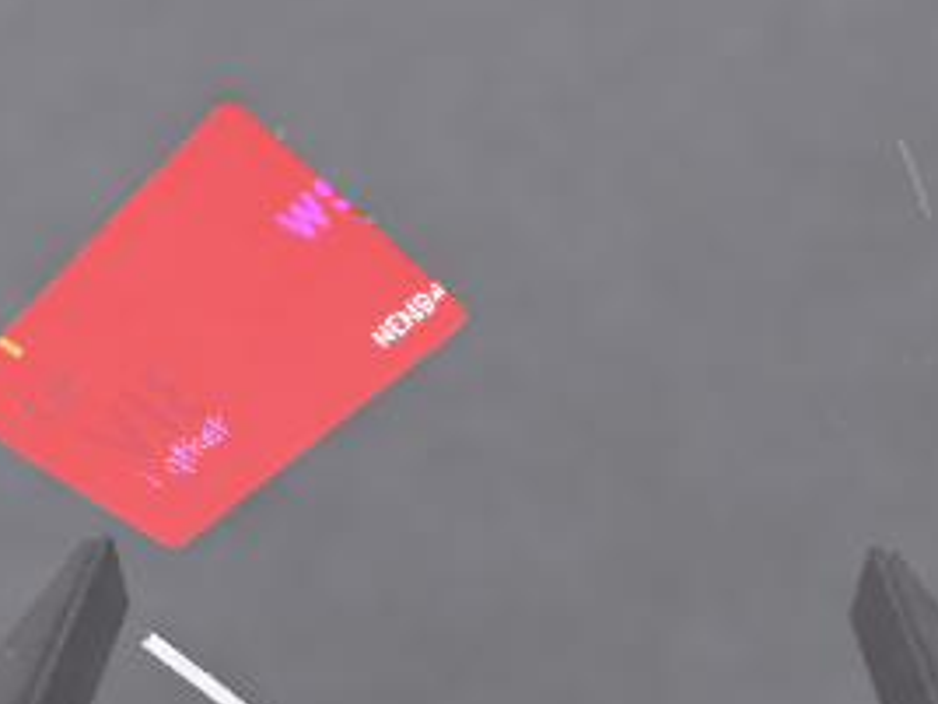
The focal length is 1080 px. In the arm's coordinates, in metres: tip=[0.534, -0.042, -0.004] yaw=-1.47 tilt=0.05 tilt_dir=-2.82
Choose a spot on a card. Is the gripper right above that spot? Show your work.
Card: pixel (204, 334)
Going straight down, the gripper lands at: (489, 258)
Error right in the picture ≈ -0.051 m
Error up in the picture ≈ -0.016 m
Picture right, in the arm's axes = (cos(yaw), sin(yaw)) = (cos(-1.47), sin(-1.47)) = (0.101, -0.995)
Picture up, in the arm's axes = (-sin(yaw), cos(yaw)) = (0.995, 0.101)
Move = error right × picture right + error up × picture up = -0.051 × (0.101, -0.995) + (-0.016) × (0.995, 0.101) = (-0.021, 0.049) m
Goal = tip + move = (0.534, -0.042) + (-0.021, 0.049) = (0.513, 0.007) m
Distance to move = √((-0.021)² + 0.049²) = 0.053 m
Lined up (within 0.02 m)? 0.053 ≥ 0.02, so no
